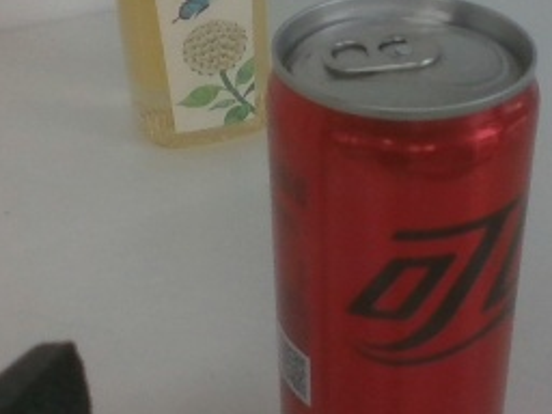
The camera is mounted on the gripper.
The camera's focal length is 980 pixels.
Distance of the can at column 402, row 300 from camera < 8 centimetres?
no
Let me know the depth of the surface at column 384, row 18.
20.7 centimetres
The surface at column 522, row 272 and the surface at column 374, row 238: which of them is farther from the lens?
the surface at column 522, row 272
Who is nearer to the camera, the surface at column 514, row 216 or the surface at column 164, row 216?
the surface at column 514, row 216
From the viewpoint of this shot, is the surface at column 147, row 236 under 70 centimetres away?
yes
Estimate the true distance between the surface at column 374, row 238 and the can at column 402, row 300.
1.6 centimetres
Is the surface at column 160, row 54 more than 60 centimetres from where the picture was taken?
no
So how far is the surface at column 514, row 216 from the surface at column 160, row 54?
24.5 centimetres
